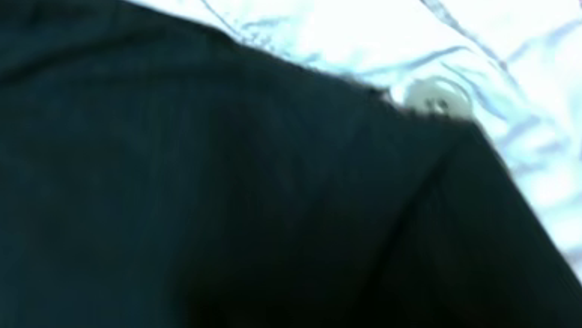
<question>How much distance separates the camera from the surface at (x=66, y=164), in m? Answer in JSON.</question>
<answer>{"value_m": 0.137}</answer>
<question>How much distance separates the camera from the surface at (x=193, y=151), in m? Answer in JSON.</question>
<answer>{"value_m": 0.132}</answer>
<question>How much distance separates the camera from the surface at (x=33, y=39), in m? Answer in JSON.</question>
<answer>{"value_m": 0.140}</answer>
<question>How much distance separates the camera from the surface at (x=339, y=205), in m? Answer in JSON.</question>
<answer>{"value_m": 0.126}</answer>
